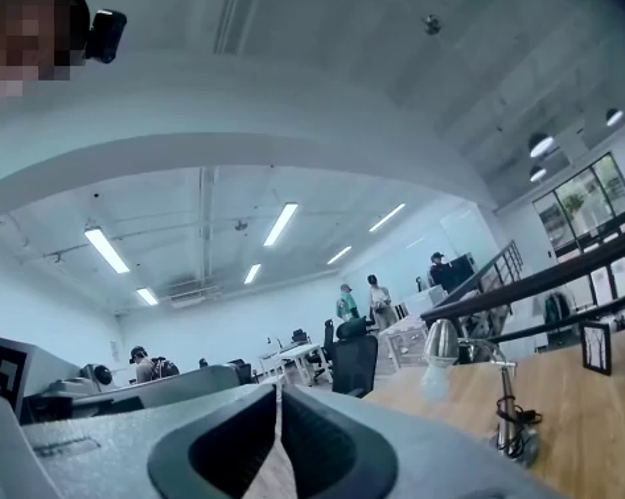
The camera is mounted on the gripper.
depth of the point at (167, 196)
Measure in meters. 2.3
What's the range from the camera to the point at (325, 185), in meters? 4.0
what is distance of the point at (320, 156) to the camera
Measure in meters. 1.2
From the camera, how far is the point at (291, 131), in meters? 1.1
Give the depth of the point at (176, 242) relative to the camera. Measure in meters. 3.1
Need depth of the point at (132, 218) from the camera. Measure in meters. 2.2
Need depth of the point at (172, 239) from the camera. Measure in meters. 3.0
